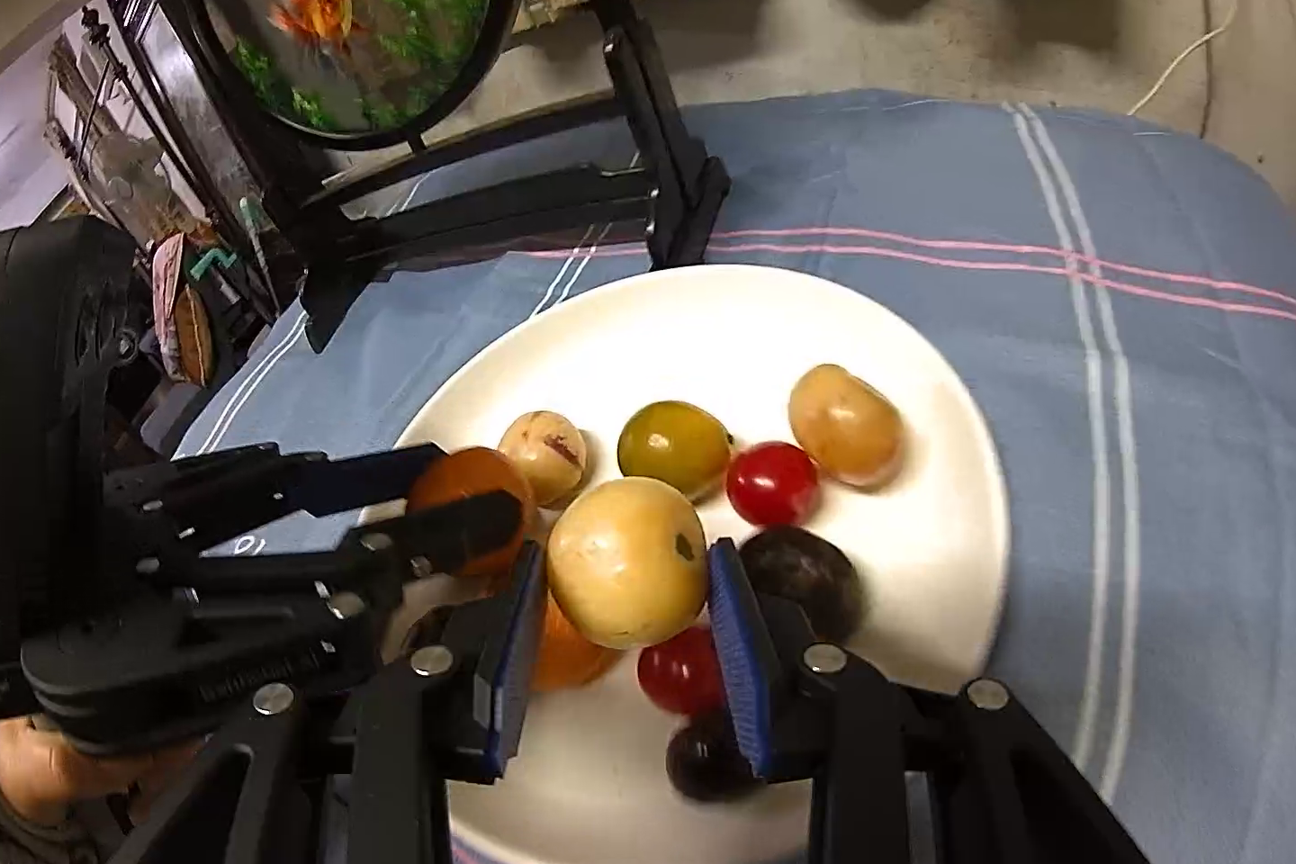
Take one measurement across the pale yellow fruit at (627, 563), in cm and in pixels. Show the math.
Real size ≈ 3.9 cm
Opposite edges: (624, 476), (630, 650)
Size in the image = √((630 − 624)² + (650 − 476)²) = 174 px
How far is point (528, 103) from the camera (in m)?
1.01
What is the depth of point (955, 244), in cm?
23.4
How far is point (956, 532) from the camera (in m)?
0.15
